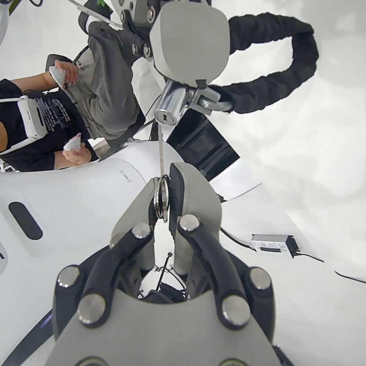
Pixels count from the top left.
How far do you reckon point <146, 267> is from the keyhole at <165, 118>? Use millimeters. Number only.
91
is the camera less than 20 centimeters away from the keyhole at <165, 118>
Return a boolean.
True
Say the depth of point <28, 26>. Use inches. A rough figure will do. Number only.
79
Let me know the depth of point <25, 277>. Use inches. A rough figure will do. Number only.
9
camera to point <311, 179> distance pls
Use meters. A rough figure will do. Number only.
0.39
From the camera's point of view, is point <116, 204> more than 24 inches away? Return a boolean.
False
